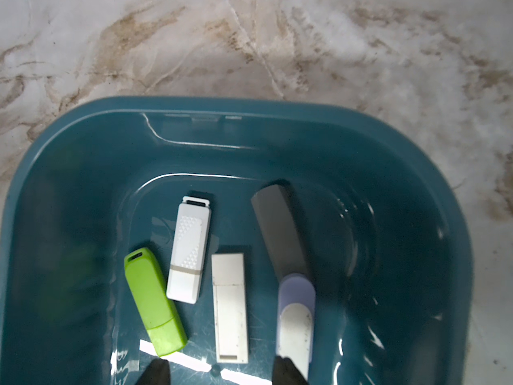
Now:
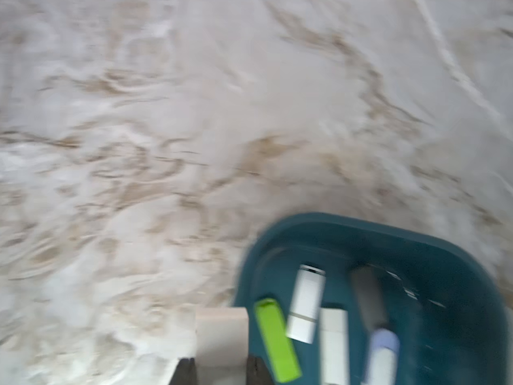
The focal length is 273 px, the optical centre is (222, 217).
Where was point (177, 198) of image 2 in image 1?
[24, 130]
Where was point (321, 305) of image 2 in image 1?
[208, 248]
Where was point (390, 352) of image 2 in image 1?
[304, 309]
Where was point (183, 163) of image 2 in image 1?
[25, 80]
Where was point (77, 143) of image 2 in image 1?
out of view
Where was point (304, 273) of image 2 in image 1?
[182, 208]
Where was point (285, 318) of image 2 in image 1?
[165, 275]
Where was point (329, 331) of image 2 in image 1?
[222, 286]
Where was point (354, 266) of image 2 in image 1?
[259, 189]
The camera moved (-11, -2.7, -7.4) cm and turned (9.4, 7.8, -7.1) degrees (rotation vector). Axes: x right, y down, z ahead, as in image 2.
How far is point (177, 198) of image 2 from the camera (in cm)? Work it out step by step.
In image 1: (24, 130)
Lens distortion: small, but non-square pixels can throw off triangulation
Estimated depth ≈ 24.5 cm
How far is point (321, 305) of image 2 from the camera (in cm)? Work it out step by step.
In image 1: (208, 248)
Lens distortion: small, but non-square pixels can throw off triangulation
Estimated depth ≈ 22.4 cm
